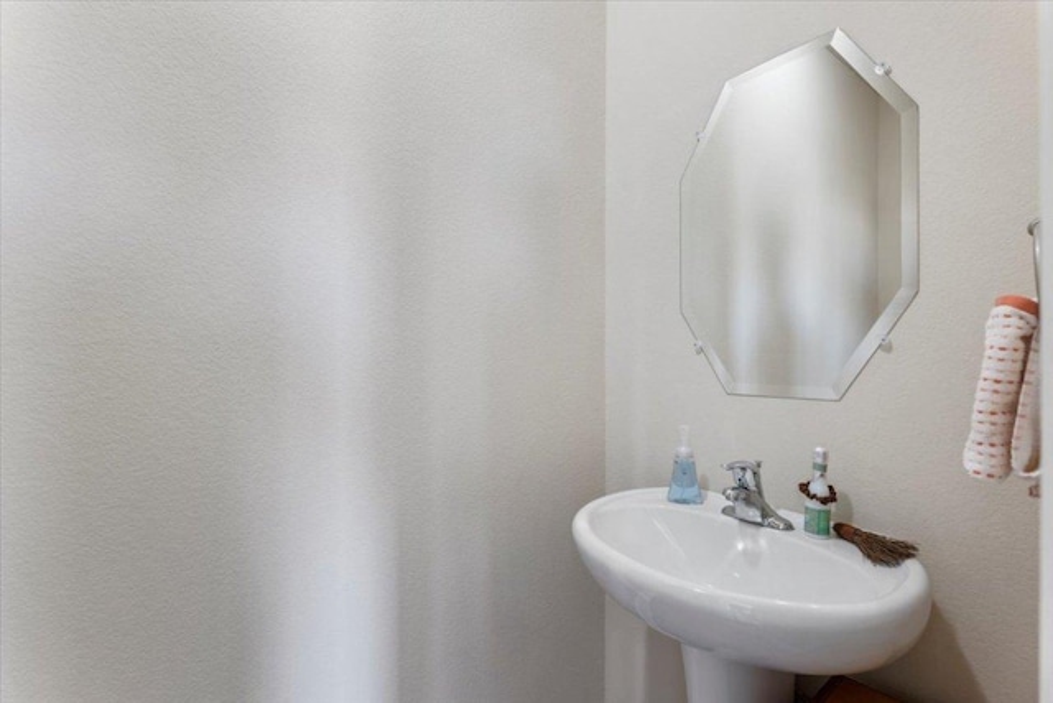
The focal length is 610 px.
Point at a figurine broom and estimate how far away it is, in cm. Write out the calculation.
Pixel: (877, 545)
Endpoints: (834, 529), (912, 557)
Size in pixels = √((912 - 834)² + (557 - 529)²) = 83 px
Real size ≈ 15.3 cm
Depth = focal length · real size / size in pixels = 610 · 15.3 / 83 = 112.4 cm
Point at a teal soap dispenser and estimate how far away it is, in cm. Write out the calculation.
Pixel: (685, 473)
Endpoints: (683, 425), (688, 504)
Size in pixels = √((688 - 683)² + (504 - 425)²) = 79 px
Real size ≈ 19.0 cm
Depth = focal length · real size / size in pixels = 610 · 19.0 / 79 = 146.7 cm
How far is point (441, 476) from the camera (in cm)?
142.4
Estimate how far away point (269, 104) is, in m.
1.185
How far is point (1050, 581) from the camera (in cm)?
57.5
